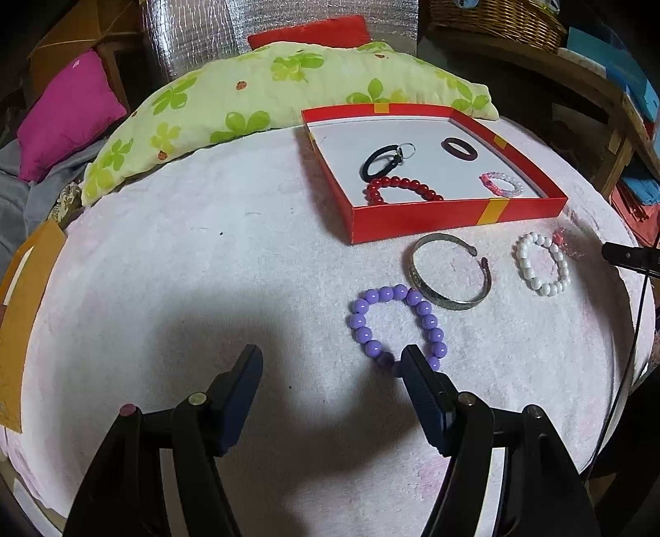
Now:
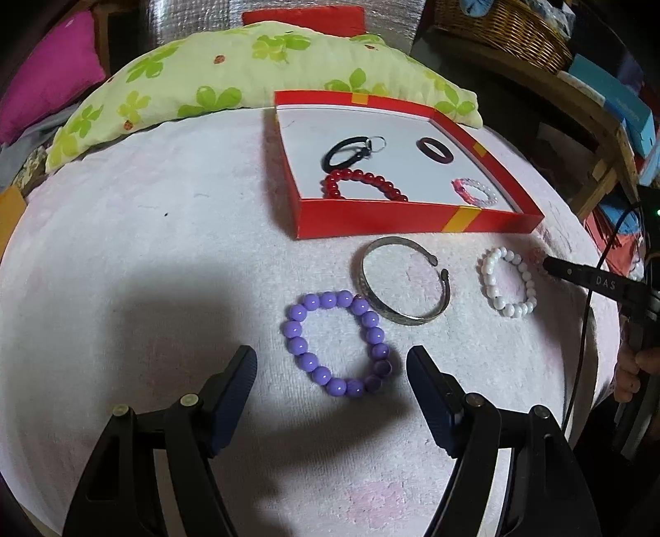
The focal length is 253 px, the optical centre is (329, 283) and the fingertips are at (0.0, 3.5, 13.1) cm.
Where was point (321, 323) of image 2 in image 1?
[383, 315]
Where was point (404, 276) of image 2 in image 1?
[449, 267]
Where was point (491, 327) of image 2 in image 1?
[531, 306]
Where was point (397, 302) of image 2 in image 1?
[446, 291]
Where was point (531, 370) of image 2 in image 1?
[572, 343]
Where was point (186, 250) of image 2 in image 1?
[248, 263]
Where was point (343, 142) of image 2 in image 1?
[376, 152]
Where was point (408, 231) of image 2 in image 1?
[448, 227]
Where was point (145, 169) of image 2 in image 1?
[191, 195]
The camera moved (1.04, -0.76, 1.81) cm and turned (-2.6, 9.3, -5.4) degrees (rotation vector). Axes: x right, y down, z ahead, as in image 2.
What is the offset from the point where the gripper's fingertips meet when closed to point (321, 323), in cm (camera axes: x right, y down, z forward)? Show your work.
Match in image 1: (383, 315)
Lens distortion: small
Corrected for the turn = (383, 315) rotated by (2.6, -9.3, 5.4) degrees = (338, 306)
Shift in x = 338 - 321 = 17 px
Pixels from centre = 338 - 329 = 9 px
Depth = (focal length * move right - pixels from centre * move ahead) / shift = (253 * 1.04 - 9 * 1.81) / 17 = (263.12 - 16.29) / 17 = 246.83 / 17 = 14.5 cm
Right of the camera = (x - centre x) * depth / focal length = (321 - 329) * 14.5 / 253 = -0.5 cm
Down from the camera = (y - centre y) * depth / focal length = (323 - 283) * 14.5 / 253 = 2.3 cm
Offset = (right, down, depth) - fingertips = (-0.5, 2.3, 14.5) - (0.0, 3.5, 13.1) = (-0.5, -1.2, 1.4) cm
Between the fingers? no
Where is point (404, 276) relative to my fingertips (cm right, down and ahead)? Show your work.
Match in image 1: (449, 267)
Lens distortion: small
Corrected for the turn = (449, 267) rotated by (2.6, -9.3, 5.4) degrees = (404, 266)
Shift in y = 266 - 276 = -10 px
Pixels from centre = 266 - 283 = -17 px
Depth = (focal length * move down - pixels from centre * move ahead) / shift = (253 * (-0.76) - (-17) * 1.81) / (-10) = (-192.28 - (-30.77)) / (-10) = -161.51 / (-10) = 16.2 cm
Right of the camera = (x - centre x) * depth / focal length = (404 - 329) * 16.2 / 253 = 4.8 cm
Down from the camera = (y - centre y) * depth / focal length = (276 - 283) * 16.2 / 253 = -0.4 cm
Offset = (right, down, depth) - fingertips = (4.8, -0.4, 16.2) - (0.0, 3.5, 13.1) = (4.8, -3.9, 3.1) cm
Between the fingers? no
